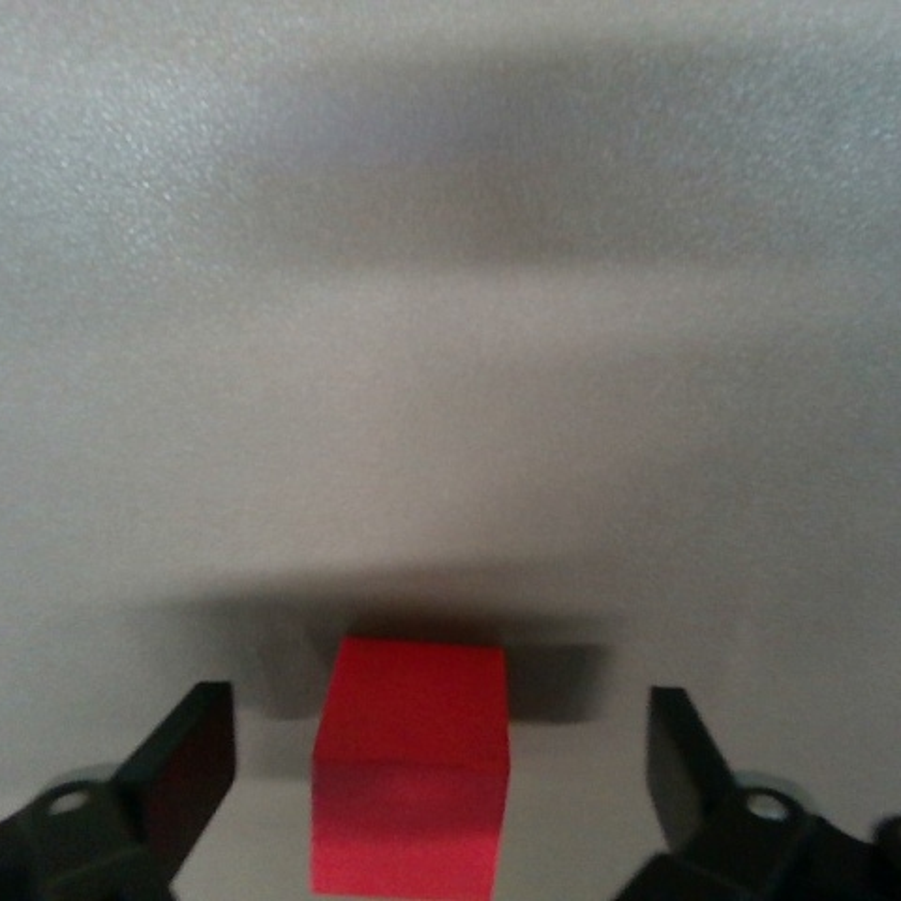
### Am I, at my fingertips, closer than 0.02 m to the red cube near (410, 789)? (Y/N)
N

